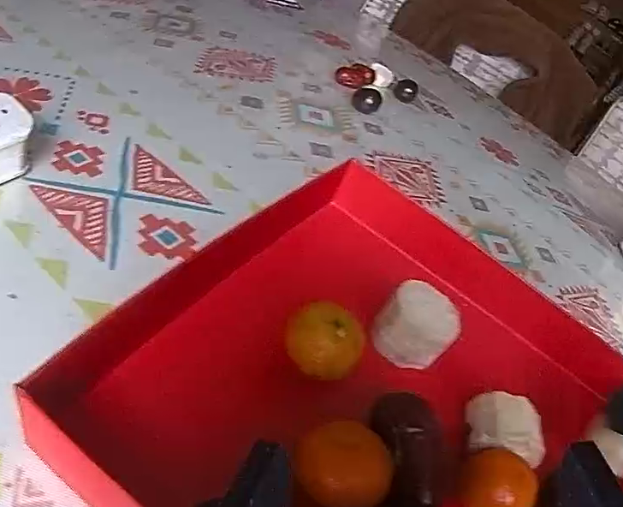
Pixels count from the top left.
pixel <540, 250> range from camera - 41.9 centimetres
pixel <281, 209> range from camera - 26.3 centimetres
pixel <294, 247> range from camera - 28.6 centimetres
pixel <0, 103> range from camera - 24.2 centimetres
